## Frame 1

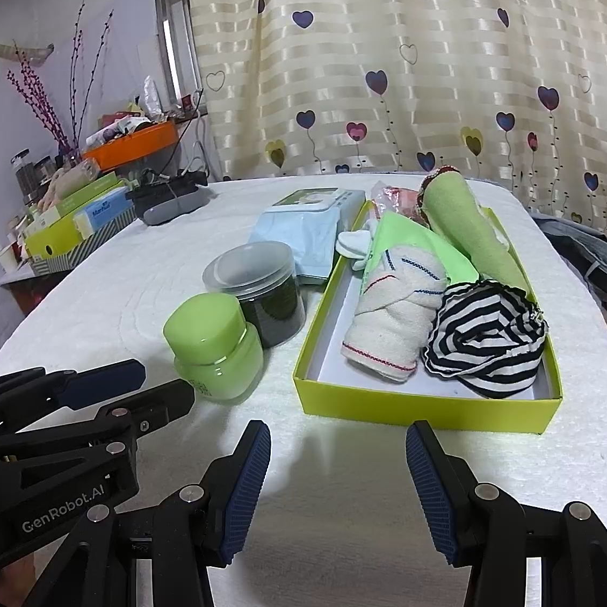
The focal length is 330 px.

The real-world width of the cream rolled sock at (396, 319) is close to 44 millimeters.
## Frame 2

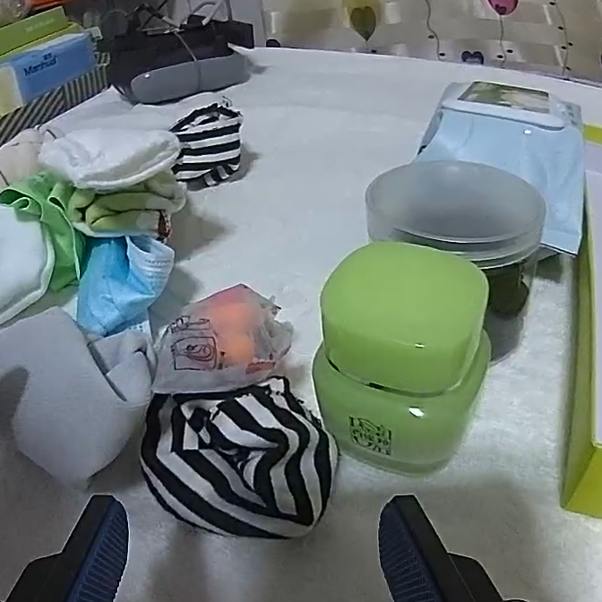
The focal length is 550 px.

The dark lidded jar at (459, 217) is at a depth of 178 millimeters.
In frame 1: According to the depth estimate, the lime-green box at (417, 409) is 170 millimeters from the camera.
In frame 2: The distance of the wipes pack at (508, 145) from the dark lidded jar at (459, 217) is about 77 millimeters.
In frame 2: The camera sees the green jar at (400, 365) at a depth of 143 millimeters.
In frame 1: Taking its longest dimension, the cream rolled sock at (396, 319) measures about 77 millimeters.
